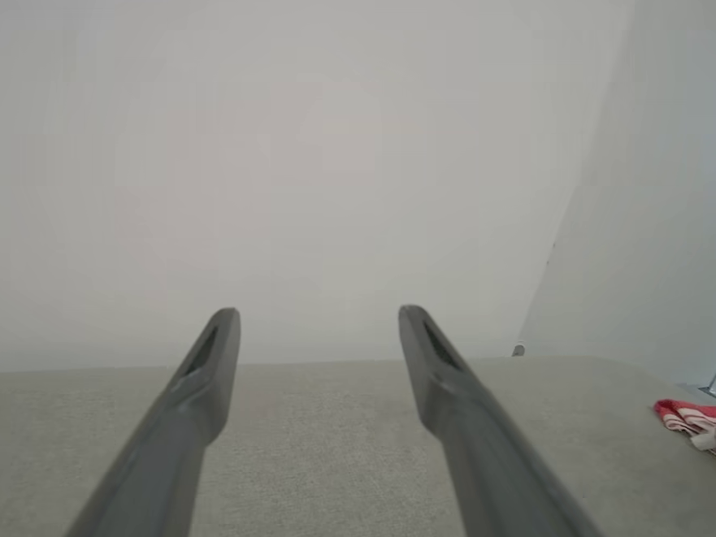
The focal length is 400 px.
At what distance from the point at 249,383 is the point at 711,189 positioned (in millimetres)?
1057

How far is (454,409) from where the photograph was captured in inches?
3.14

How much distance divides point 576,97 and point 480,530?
76.8 cm

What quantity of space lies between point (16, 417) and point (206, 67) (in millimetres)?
391

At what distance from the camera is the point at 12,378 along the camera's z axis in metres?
0.35

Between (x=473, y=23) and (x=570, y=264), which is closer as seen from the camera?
(x=473, y=23)

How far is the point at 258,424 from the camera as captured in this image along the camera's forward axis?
347 millimetres

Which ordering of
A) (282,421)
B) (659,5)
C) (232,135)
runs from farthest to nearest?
(659,5), (232,135), (282,421)

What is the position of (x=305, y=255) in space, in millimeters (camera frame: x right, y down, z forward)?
(-76, -20, 587)

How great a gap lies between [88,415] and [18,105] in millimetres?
328

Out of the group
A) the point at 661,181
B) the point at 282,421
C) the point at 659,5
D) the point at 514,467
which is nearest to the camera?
the point at 514,467

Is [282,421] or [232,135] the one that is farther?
[232,135]

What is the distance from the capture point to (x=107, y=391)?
355 mm

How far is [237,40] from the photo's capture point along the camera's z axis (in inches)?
16.99

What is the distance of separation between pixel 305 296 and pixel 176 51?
363mm

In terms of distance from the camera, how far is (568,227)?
785 mm

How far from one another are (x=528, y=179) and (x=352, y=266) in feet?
1.11

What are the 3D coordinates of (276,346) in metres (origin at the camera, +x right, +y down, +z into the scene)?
(-0.126, 0.121, 0.621)

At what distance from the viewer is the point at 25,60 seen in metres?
0.36

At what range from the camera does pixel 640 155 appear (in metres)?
0.79

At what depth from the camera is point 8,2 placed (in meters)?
0.34

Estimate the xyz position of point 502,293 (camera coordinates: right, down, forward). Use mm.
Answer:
(268, 45, 776)

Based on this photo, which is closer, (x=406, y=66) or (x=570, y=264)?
(x=406, y=66)
